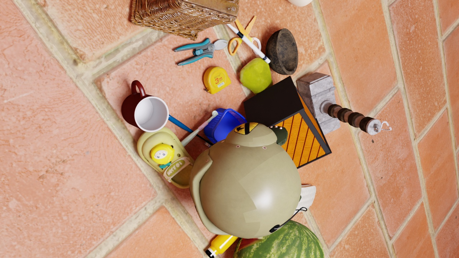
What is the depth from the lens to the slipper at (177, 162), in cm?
73.9
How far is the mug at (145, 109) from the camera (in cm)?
68.0
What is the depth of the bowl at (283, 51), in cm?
88.1
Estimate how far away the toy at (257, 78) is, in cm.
86.4
